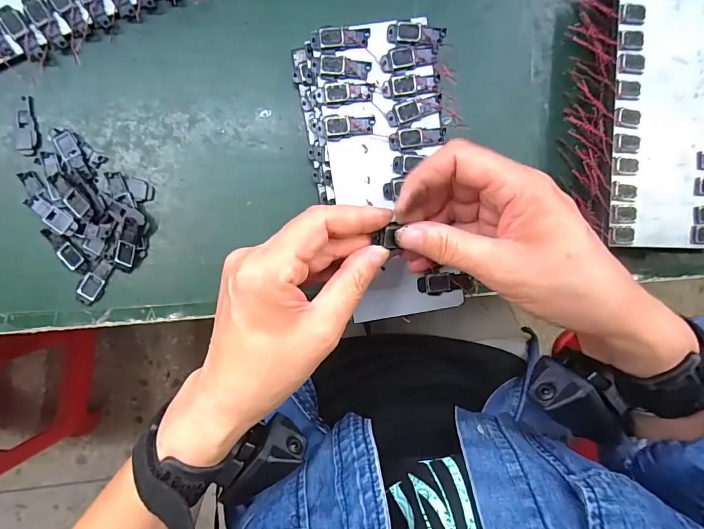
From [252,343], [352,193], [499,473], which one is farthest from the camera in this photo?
[352,193]

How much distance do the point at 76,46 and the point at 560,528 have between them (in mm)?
415

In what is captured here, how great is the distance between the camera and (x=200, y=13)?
0.295m

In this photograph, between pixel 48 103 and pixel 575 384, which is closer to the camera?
pixel 575 384

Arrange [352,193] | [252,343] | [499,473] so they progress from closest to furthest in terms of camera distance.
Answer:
[252,343] → [499,473] → [352,193]

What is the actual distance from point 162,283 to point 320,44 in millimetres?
205

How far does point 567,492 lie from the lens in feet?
0.665

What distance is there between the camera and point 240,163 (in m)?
0.303

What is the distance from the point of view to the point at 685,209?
288 mm

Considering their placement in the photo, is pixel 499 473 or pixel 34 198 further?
pixel 34 198

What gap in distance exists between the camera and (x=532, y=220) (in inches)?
7.81

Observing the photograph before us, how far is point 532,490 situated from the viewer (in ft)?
0.686

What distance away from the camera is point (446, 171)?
21.2 cm

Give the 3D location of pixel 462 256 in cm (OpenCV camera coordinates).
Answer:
(5.9, -0.4, 21.6)

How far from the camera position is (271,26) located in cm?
30.1

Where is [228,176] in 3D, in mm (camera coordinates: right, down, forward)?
(-93, -66, 303)

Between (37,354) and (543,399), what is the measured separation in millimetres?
1148

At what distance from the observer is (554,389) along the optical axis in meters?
0.233

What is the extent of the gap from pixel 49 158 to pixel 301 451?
0.880 feet

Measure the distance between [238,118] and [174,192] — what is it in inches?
2.88

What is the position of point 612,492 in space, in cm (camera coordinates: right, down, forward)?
(12.1, 10.6, 18.9)

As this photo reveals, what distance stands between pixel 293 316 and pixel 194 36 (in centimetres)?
23.2
